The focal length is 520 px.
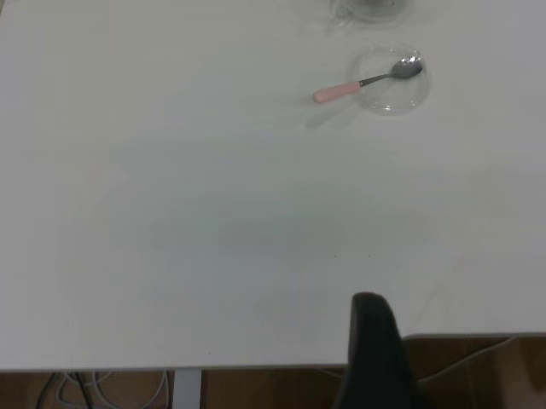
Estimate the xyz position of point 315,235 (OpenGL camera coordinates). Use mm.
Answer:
(34, -24, -494)

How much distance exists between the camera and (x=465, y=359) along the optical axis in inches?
44.20

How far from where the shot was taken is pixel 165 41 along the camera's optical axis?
1.956 ft

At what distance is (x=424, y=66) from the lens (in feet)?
1.897

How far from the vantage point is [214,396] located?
1.093m

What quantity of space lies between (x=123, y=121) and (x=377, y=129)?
0.265 meters

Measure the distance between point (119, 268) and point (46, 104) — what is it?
209 mm

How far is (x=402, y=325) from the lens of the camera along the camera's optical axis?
18.08 inches

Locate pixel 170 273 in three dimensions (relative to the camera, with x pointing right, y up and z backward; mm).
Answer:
(-99, -57, -479)

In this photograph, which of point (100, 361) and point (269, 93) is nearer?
point (100, 361)

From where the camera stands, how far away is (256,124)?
548mm

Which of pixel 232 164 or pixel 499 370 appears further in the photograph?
pixel 499 370

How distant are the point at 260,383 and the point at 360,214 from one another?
709 mm

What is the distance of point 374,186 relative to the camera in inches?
20.31

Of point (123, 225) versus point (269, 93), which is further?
point (269, 93)

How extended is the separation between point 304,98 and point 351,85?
0.171 ft

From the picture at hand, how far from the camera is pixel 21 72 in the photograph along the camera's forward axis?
1.897 ft

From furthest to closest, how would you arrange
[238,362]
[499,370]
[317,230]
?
[499,370] → [317,230] → [238,362]

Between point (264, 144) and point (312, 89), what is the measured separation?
88mm

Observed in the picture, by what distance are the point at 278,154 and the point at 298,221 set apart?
0.252ft

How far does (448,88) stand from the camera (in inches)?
22.30

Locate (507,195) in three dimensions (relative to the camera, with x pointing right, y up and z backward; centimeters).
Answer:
(22.1, 1.5, -51.1)

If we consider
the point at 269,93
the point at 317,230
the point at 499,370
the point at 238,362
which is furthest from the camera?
the point at 499,370
